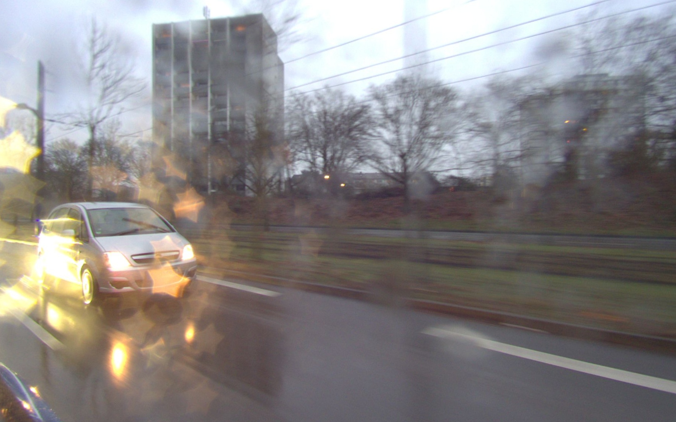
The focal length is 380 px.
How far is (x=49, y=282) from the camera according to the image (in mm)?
7294

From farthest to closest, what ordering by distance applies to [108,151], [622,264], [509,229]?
[108,151], [509,229], [622,264]

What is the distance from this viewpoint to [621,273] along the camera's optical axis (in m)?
7.41

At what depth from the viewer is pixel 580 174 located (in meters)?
28.5

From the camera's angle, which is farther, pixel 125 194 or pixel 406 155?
pixel 125 194

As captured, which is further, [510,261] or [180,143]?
[180,143]

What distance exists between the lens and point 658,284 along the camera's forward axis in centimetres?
645

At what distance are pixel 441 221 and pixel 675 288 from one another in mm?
21167

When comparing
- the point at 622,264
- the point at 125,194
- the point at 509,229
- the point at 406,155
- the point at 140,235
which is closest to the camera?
the point at 140,235

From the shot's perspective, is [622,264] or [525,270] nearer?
[525,270]

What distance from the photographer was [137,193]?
60.1 metres

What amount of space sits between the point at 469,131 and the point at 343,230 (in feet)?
40.2

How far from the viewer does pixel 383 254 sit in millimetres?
11079

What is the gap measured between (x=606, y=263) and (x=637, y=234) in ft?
43.3

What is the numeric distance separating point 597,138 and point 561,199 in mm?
4274

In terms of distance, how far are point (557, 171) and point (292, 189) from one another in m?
22.2

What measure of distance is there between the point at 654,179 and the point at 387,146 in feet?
58.1

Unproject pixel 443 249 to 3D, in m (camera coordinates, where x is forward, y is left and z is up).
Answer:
(12.25, -3.36, -1.20)

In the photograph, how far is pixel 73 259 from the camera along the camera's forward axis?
618 centimetres

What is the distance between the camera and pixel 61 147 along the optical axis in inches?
1550

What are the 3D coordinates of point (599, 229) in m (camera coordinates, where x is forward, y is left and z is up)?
(21.61, -14.51, -0.96)

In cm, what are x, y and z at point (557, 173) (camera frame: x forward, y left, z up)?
(2847, -1617, 273)

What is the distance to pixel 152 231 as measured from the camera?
7.37m
